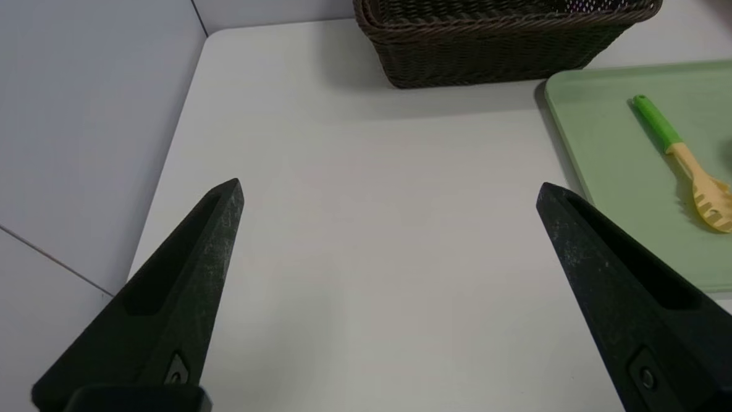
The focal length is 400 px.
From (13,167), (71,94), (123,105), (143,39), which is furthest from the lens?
(143,39)

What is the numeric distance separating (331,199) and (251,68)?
0.245 metres

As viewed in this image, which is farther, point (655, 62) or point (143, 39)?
point (655, 62)

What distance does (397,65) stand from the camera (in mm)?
435

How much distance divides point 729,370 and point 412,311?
0.266 meters

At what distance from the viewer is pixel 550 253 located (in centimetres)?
34.4

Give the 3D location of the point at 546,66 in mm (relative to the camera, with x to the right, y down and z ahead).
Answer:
(203, -156, 446)

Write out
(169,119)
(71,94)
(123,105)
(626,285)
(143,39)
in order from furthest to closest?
(169,119), (143,39), (123,105), (71,94), (626,285)

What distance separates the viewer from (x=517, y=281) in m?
0.332

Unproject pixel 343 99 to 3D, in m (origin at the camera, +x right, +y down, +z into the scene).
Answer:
(-0.026, -0.126, 0.473)

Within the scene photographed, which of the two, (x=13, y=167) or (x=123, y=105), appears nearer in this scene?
(x=13, y=167)

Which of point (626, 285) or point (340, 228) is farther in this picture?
point (340, 228)

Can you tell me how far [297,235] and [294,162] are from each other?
89mm

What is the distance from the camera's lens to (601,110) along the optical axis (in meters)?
0.430

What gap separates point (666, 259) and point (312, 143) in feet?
1.131

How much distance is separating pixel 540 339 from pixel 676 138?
0.817ft

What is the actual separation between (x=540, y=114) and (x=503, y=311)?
9.21 inches

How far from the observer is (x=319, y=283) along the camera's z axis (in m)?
0.344

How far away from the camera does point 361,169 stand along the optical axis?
0.411 meters

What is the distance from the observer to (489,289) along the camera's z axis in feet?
1.081

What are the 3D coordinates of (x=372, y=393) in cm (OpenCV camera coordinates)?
(0.5, 13.7, 29.1)

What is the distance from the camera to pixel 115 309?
0.074 meters

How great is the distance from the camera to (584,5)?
46.8cm
